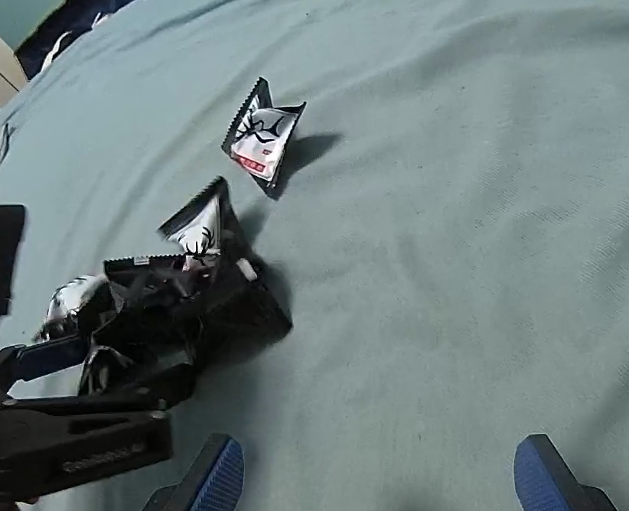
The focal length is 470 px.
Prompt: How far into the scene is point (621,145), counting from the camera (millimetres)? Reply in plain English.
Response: Point (621,145) lies at roughly 193 mm from the camera.

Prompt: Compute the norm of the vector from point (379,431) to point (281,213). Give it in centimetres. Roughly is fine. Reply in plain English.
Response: The vector from point (379,431) to point (281,213) has a length of 14 cm.

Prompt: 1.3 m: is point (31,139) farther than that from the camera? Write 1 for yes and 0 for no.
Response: 0

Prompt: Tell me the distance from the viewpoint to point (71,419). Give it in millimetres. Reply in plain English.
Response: Point (71,419) sits 155 mm from the camera.

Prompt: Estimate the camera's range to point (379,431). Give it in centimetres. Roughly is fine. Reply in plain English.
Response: The range from the camera to point (379,431) is 18 cm.

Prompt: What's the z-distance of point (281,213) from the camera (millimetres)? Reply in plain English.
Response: Point (281,213) lies at roughly 267 mm from the camera.

